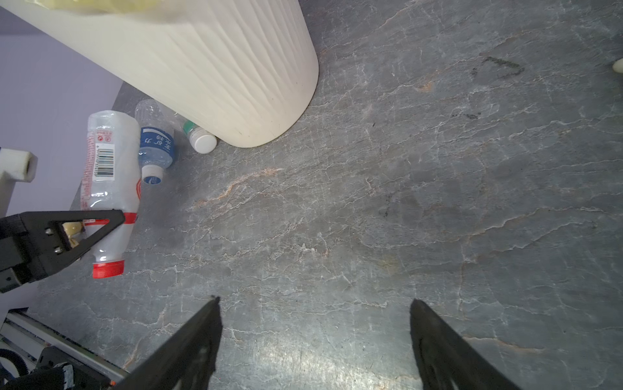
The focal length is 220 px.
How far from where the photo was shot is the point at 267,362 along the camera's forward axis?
25.4cm

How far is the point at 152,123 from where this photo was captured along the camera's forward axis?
41.1 cm

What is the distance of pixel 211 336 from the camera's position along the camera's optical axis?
8.6 cm

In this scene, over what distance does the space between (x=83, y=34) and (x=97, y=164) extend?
0.545 ft

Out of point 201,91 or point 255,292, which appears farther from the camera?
point 255,292

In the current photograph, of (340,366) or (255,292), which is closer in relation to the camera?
(340,366)

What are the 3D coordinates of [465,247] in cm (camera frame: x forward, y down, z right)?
(21.6, 5.5, 14.9)

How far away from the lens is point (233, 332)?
0.920ft

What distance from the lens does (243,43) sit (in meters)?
0.219

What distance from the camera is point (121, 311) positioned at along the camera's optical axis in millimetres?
366

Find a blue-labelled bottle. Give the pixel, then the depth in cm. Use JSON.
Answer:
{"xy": [156, 148], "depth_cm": 39.3}

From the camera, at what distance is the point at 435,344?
75 mm

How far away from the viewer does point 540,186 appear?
8.20 inches

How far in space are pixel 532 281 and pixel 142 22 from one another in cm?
38.1

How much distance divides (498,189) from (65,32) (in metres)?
0.407

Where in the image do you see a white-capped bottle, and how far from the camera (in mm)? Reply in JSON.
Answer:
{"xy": [201, 140], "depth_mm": 369}

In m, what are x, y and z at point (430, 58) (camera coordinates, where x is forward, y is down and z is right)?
(0.291, -0.162, 0.153)

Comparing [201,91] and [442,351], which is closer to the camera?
[442,351]

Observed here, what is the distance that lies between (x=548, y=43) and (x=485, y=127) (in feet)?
0.373
